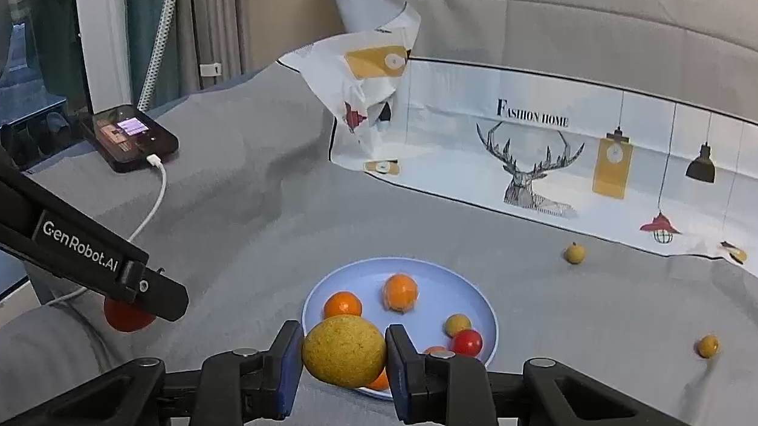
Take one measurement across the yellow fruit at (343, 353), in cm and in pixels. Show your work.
Actual size ≈ 2.1 cm
Edge pixels: (335, 385), (355, 315)
Apparent size = √((355 − 335)² + (385 − 315)²) = 73 px
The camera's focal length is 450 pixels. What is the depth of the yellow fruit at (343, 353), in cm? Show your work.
Depth = focal length × actual size / apparent size = 450 × 2.1 / 73 = 12.9 cm
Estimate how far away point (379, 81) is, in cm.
76.2
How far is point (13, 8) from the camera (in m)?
1.038
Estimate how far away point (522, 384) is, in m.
0.089
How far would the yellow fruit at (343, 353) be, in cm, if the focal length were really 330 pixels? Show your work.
Depth = focal length × actual size / apparent size = 330 × 2.1 / 73 = 9.5 cm
